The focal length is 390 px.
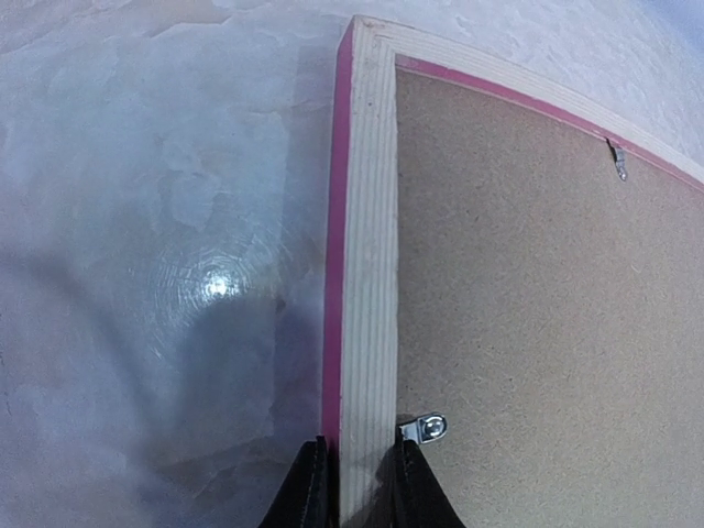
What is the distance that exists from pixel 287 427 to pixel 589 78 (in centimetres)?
22.4

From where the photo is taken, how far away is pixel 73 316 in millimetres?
87

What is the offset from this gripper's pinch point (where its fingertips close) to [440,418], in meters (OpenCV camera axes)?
(0.025, -0.005, 0.014)

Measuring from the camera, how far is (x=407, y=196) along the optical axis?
0.388ft

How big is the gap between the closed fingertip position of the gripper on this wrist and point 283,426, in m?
0.022

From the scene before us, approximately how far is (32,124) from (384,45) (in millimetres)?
119

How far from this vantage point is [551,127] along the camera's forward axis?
0.476 ft

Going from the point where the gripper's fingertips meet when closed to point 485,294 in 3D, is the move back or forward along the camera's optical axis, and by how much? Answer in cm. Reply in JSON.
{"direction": "forward", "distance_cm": 2.6}

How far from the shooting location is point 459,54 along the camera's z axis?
0.409 ft

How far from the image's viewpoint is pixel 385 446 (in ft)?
0.293

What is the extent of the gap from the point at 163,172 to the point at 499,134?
117 millimetres

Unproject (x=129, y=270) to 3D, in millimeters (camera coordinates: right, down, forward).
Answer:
(-61, 1, 95)

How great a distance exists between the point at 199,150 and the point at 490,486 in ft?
0.464

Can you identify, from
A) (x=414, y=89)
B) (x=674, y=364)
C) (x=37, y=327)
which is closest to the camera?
(x=37, y=327)

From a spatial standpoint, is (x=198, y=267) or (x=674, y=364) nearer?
(x=198, y=267)

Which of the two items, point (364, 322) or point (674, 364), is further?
point (674, 364)

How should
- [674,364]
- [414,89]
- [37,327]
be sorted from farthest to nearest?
[674,364] > [414,89] > [37,327]

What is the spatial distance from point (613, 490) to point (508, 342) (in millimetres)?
100

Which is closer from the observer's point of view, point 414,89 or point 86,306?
point 86,306

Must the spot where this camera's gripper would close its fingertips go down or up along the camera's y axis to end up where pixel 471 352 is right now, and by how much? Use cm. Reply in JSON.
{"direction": "up", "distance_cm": 2.3}

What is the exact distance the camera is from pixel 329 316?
0.340 ft

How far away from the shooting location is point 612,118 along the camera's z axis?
0.155m

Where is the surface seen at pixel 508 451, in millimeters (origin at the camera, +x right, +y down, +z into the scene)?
(53, 63, 114)

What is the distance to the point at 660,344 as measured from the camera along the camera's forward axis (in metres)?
0.147

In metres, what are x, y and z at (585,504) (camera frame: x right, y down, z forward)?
(0.098, 0.101, 0.121)

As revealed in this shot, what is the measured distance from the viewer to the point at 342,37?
128 mm
